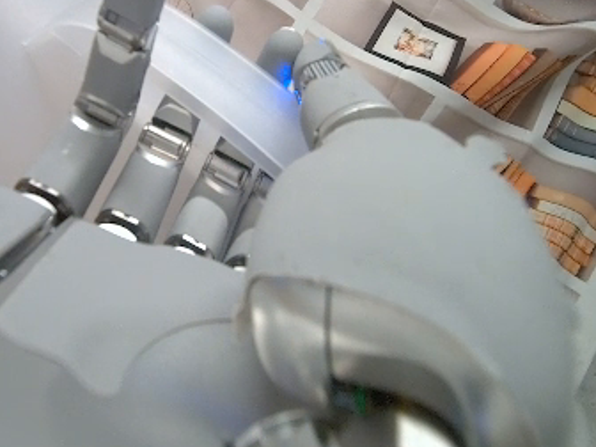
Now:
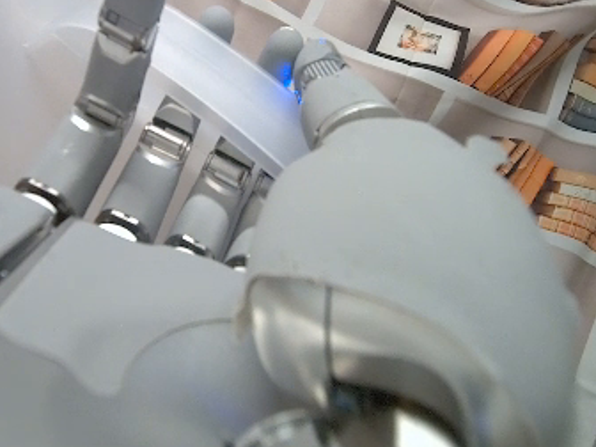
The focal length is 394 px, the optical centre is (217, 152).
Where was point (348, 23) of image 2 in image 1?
[348, 20]
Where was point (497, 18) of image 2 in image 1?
[493, 31]
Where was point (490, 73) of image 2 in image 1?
[481, 84]
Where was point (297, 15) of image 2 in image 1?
[298, 6]
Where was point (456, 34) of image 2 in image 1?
[452, 42]
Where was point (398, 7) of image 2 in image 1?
[398, 10]
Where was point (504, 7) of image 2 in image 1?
[501, 22]
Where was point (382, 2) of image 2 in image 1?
[383, 3]
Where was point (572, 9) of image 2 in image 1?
[566, 30]
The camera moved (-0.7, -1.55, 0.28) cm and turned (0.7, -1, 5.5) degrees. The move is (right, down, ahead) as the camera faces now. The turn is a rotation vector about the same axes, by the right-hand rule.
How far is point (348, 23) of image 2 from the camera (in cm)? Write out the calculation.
Same point in image 1: (348, 20)
Lens distortion: small, but non-square pixels can throw off triangulation
Depth ~ 52.9 cm
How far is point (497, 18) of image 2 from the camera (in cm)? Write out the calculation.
Same point in image 1: (493, 31)
Lens distortion: small, but non-square pixels can throw off triangulation
Depth ~ 53.9 cm
